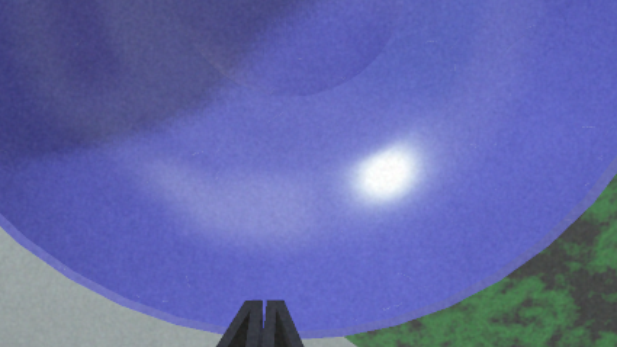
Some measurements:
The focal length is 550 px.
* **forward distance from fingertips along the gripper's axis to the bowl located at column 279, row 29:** 7.5 cm
